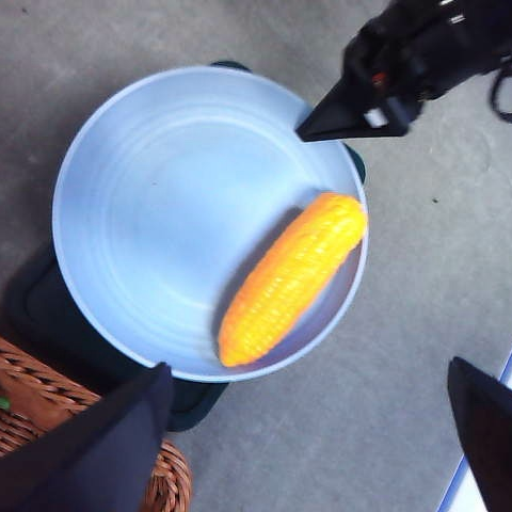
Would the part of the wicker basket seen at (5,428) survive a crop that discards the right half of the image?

yes

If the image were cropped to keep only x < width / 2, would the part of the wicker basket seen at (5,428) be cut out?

no

